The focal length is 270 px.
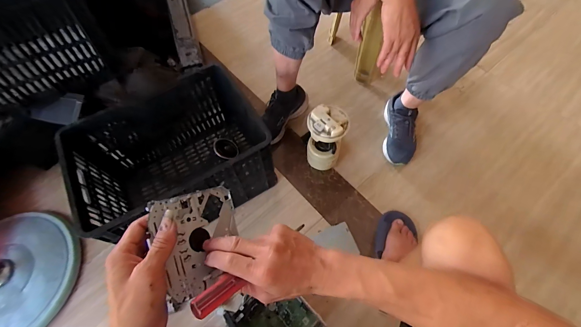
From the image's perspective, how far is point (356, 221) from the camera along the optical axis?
2.874 feet

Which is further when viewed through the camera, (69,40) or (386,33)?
(69,40)

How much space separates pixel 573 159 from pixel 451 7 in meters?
0.82

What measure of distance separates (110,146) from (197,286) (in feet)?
2.47

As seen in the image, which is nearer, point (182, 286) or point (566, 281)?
point (182, 286)

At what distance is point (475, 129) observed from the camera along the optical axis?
3.360ft

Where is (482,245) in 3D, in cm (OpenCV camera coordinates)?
(25.4, 10.8, 36.2)

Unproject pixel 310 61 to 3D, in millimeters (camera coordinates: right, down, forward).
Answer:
(81, -422, 1140)

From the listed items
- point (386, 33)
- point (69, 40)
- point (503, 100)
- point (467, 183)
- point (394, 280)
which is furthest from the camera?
point (503, 100)

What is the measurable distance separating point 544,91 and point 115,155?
158.7cm

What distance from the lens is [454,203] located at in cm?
87.6

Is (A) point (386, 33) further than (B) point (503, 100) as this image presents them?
No

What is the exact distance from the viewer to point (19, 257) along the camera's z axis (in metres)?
0.78

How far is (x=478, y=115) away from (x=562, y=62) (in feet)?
1.46

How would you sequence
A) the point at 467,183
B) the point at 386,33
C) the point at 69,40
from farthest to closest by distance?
the point at 467,183
the point at 69,40
the point at 386,33

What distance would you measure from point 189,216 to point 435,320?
1.035 ft

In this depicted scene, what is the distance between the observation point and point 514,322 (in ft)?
0.91

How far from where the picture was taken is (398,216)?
83.3 cm

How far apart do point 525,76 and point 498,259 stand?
3.665ft

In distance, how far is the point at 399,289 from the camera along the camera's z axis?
0.32 metres

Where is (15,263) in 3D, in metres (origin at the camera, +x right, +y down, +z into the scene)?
(-0.769, 0.280, 0.766)

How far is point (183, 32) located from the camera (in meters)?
1.15

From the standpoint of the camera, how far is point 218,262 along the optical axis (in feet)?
1.06
